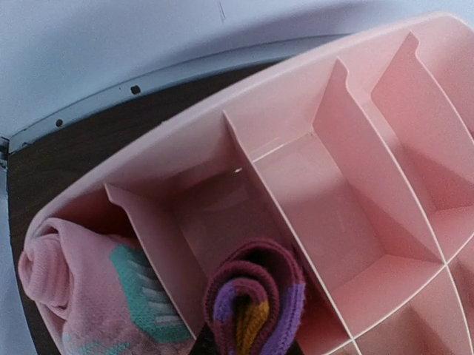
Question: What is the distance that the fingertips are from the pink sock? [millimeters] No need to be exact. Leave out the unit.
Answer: 60

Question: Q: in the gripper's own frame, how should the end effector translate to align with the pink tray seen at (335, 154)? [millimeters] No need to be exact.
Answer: right by 60 and up by 39

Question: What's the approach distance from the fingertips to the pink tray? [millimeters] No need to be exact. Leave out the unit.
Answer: 93

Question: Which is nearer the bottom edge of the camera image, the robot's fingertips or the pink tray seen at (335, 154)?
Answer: the robot's fingertips

